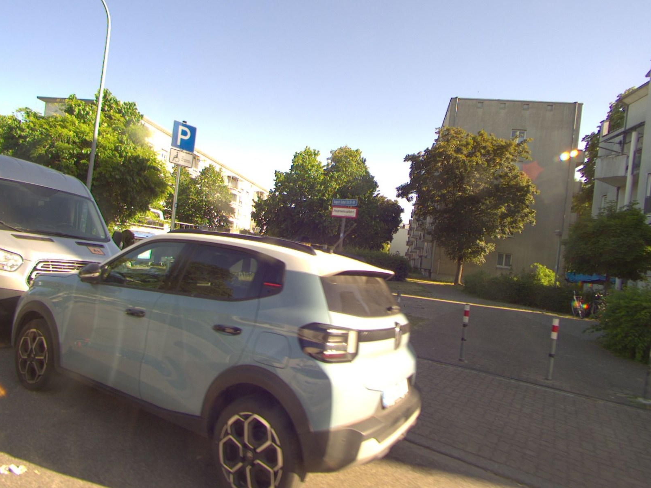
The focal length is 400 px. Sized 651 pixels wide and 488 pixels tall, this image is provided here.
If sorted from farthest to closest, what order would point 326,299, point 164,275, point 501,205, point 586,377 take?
point 501,205 > point 586,377 > point 164,275 > point 326,299

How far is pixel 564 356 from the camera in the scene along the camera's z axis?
26.9ft

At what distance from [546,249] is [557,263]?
157 cm

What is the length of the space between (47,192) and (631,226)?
2101 centimetres

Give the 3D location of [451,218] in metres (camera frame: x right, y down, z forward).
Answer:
(9.98, -1.96, 32.23)

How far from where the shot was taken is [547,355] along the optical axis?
8.19 meters

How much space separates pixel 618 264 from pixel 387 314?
773 inches

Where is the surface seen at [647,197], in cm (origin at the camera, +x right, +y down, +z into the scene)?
(1750, -245, 2239)

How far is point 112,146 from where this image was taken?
46.0 feet

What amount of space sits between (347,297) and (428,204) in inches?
1400

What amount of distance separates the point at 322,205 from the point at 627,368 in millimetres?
25417

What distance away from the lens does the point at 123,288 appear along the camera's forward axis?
3.17 metres

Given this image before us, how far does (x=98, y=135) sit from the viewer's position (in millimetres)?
13916

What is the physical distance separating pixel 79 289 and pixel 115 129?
42.3 ft

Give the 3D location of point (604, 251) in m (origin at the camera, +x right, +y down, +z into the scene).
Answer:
(12.13, 0.32, 17.78)

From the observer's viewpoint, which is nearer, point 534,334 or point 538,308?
point 534,334

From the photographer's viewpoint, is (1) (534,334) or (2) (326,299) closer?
(2) (326,299)

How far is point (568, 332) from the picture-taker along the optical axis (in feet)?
38.5

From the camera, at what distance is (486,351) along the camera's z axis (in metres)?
7.85

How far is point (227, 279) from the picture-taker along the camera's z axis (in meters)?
3.16

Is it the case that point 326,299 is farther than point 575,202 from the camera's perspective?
No

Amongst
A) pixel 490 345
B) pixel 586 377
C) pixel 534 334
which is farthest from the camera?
pixel 534 334

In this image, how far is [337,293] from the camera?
257 cm
